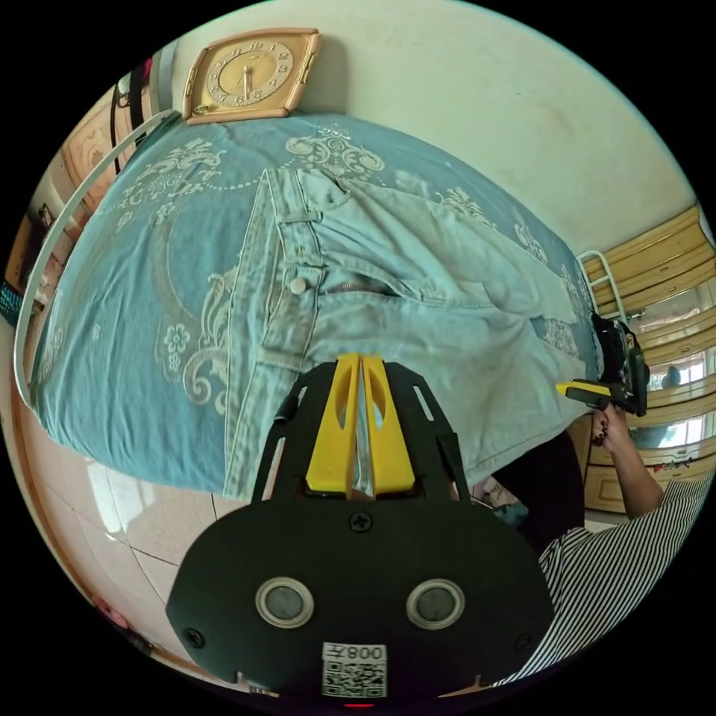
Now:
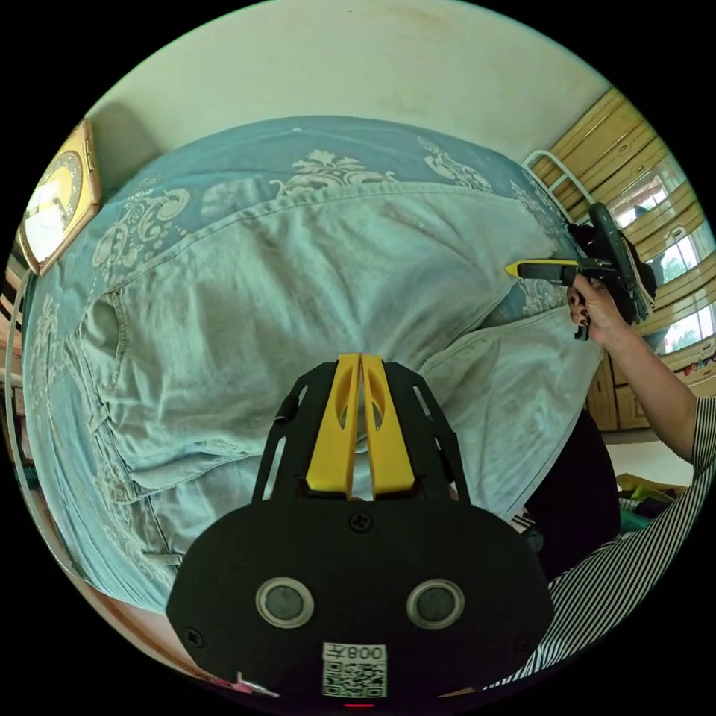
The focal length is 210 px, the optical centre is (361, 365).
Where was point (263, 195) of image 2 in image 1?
[432, 197]
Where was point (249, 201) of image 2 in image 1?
[424, 195]
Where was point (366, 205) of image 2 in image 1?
[481, 236]
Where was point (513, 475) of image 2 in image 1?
[521, 422]
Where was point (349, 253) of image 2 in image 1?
[473, 254]
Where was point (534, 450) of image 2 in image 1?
[534, 417]
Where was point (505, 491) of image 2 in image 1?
[516, 430]
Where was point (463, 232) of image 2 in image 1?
[524, 277]
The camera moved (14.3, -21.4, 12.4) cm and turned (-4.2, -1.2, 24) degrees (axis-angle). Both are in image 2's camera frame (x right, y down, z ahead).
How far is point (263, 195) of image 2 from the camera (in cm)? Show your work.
In image 1: (432, 197)
Lens distortion: too large to triangulate
Depth ≈ 23.7 cm
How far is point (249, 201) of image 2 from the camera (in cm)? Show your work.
In image 1: (424, 195)
Lens distortion: too large to triangulate
Depth ≈ 23.0 cm
